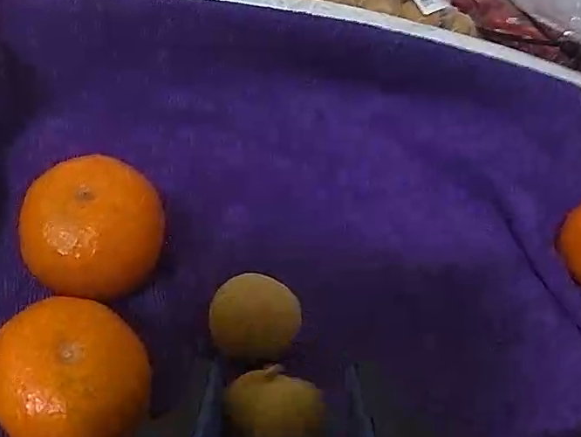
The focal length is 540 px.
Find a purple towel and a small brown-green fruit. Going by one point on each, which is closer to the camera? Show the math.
Purple towel: at (405, 180), depth ~ 22.4 cm
Small brown-green fruit: at (255, 314), depth ~ 14.2 cm
Comparison: 14.2 < 22.4
Answer: small brown-green fruit
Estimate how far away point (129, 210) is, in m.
0.139
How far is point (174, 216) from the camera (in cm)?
17.6
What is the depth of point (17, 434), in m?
0.103
